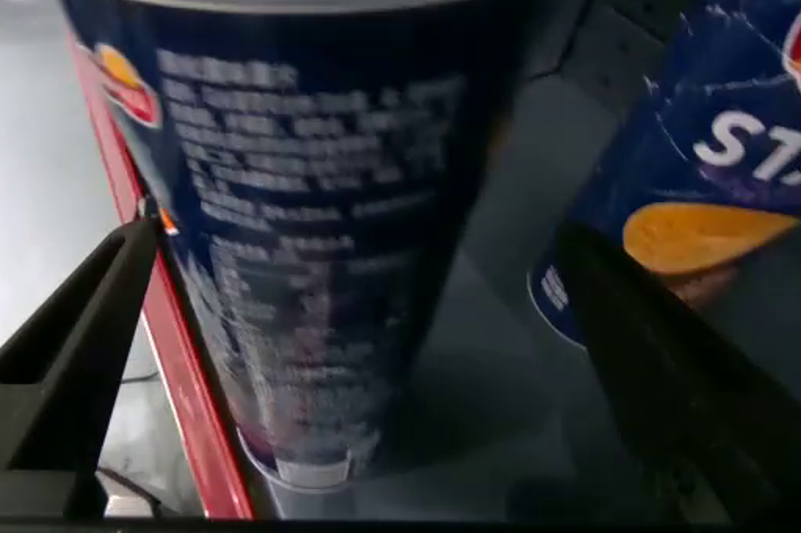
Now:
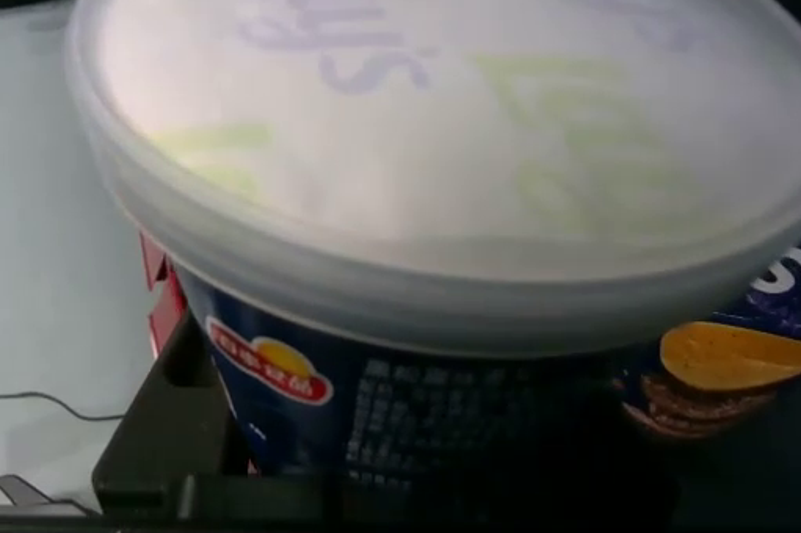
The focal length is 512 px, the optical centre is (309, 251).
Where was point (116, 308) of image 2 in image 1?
hidden
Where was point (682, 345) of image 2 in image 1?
[649, 225]
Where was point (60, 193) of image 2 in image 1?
[39, 166]
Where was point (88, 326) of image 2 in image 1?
hidden
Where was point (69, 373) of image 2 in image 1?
hidden
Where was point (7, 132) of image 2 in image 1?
out of view
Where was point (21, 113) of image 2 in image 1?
out of view
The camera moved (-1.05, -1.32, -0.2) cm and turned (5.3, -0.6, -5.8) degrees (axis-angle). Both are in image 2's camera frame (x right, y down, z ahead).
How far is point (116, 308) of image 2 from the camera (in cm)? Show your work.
Match in image 1: hidden, so can't triangulate
Depth by eye: about 131.4 cm
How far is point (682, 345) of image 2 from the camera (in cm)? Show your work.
Match in image 1: (649, 225)
Lens distortion: small
Corrected for the turn = (649, 225) rotated by (-5.3, 0.6, 5.8) degrees = (656, 307)
Disparity in y = 307 - 345 = -38 px
Pixels from centre = 307 - 251 = 56 px
Depth = (focal length * move down - pixels from centre * move ahead) / disparity = (512 * (-1.32) - 56 * (-0.2)) / (-38) = (-675.84 - (-11.2)) / (-38) = -664.64 / (-38) = 17.5 cm
